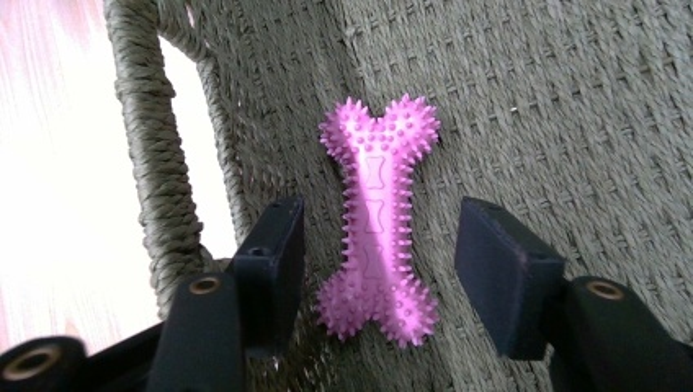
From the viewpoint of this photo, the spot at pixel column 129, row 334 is 22.3 centimeters away.
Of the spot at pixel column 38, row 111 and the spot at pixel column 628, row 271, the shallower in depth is the spot at pixel column 628, row 271.
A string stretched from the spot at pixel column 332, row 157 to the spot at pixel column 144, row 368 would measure 15.1 centimeters.
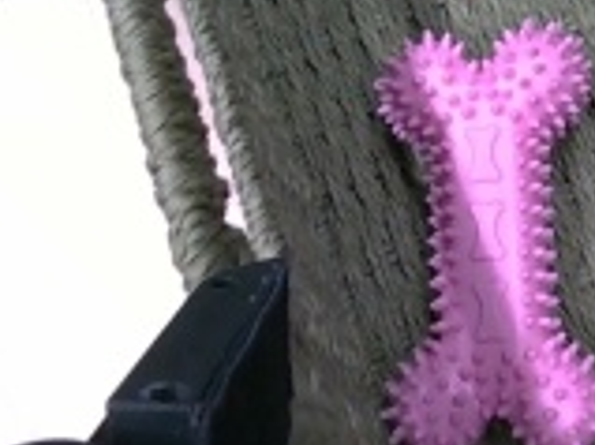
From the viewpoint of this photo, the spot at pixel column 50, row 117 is 29.1 centimeters away.
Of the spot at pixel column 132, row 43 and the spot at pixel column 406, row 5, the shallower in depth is the spot at pixel column 132, row 43.
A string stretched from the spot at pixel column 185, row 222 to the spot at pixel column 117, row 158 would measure 16.3 centimeters.
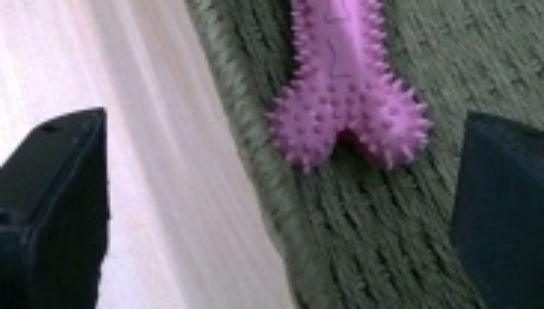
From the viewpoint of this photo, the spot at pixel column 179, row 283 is 25.2 centimeters away.
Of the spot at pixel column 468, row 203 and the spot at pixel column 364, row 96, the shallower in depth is the spot at pixel column 468, row 203.
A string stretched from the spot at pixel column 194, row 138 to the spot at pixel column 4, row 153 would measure 8.2 centimeters.
